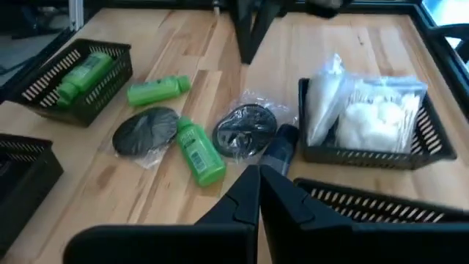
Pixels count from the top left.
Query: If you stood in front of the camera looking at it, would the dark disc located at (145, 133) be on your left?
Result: No
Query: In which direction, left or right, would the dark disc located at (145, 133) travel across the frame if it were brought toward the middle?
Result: Right
